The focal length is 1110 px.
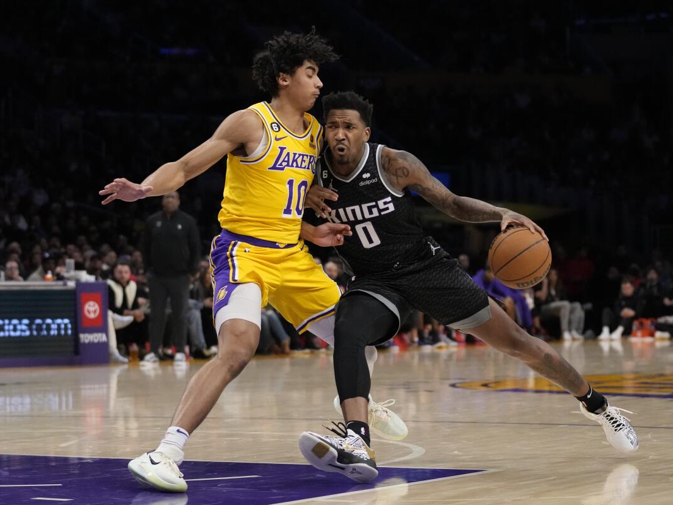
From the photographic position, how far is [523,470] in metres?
4.70

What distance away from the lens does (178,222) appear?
12750 mm

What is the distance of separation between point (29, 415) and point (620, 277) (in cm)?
1577

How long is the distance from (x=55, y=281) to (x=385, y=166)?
876cm

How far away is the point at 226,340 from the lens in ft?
15.5

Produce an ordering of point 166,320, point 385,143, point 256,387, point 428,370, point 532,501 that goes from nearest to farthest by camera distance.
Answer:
1. point 532,501
2. point 256,387
3. point 428,370
4. point 166,320
5. point 385,143

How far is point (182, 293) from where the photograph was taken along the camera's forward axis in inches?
500

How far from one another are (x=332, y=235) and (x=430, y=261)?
0.48 m

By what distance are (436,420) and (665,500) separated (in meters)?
2.93

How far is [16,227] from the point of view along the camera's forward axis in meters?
17.0

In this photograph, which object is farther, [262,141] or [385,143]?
[385,143]

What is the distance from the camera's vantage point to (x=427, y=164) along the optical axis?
2608 cm

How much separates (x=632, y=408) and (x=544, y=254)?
104 inches

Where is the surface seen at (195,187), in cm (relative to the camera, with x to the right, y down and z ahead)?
(-284, -131, 2229)

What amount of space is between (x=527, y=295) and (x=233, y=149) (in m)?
14.2

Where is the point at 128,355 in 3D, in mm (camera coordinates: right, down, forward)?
(-2775, 1371, 14824)

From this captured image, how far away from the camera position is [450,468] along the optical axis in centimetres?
480

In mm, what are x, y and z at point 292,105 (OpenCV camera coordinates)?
(-205, -684, 5154)

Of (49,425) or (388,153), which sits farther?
(49,425)

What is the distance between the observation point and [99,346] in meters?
13.4

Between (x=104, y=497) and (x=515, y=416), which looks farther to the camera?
(x=515, y=416)

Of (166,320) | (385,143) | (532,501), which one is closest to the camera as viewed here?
(532,501)

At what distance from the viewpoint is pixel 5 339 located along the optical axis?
1263 centimetres
